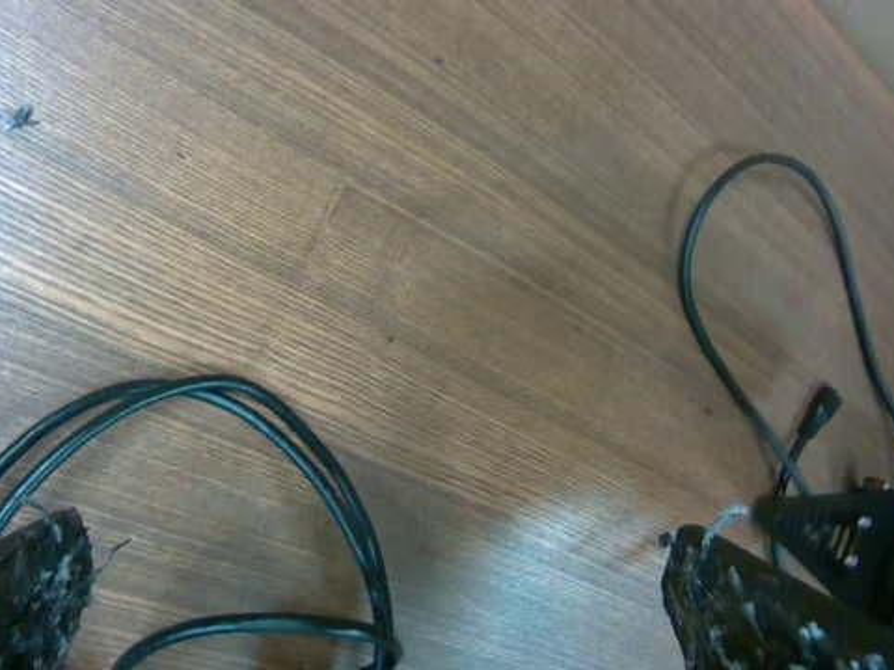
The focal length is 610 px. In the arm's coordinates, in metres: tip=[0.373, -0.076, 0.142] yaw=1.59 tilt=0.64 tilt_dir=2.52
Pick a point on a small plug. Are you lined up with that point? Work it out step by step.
Small plug: at (820, 412)
Spot straight below the gripper: (222, 435)
Error right in the picture ≈ 0.382 m
Error up in the picture ≈ 0.002 m
Picture right, in the arm's axes = (cos(yaw), sin(yaw)) = (cos(1.59), sin(1.59)) = (-0.019, 1.000)
Picture up, in the arm's axes = (-sin(yaw), cos(yaw)) = (-1.000, -0.019)
Move = error right × picture right + error up × picture up = 0.382 × (-0.019, 1.000) + 0.002 × (-1.000, -0.019) = (-0.009, 0.382) m
Goal = tip + move = (0.373, -0.076) + (-0.009, 0.382) = (0.364, 0.306) m
Length of the move = √((-0.009)² + 0.382²) = 0.382 m
Lined up (within 0.02 m)? 0.382 ≥ 0.02, so no
